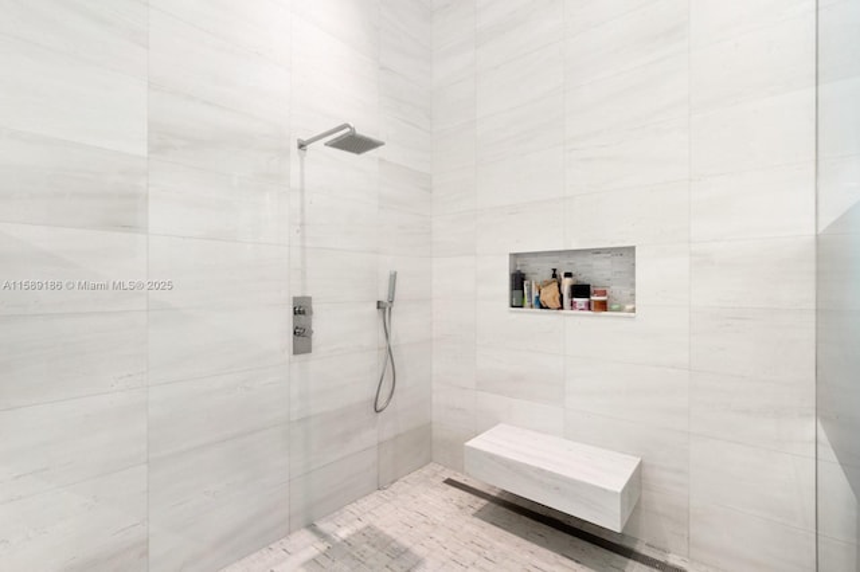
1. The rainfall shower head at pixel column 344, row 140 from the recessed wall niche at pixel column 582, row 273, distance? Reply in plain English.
The distance separating the rainfall shower head at pixel column 344, row 140 and the recessed wall niche at pixel column 582, row 273 is roughly 1.51 metres.
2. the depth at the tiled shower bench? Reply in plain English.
The range from the camera to the tiled shower bench is 2.39 metres.
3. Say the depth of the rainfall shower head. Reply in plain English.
The rainfall shower head appears at a camera distance of 2.33 metres.
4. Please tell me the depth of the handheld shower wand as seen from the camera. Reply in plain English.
The distance between the lens and the handheld shower wand is 3.07 metres.
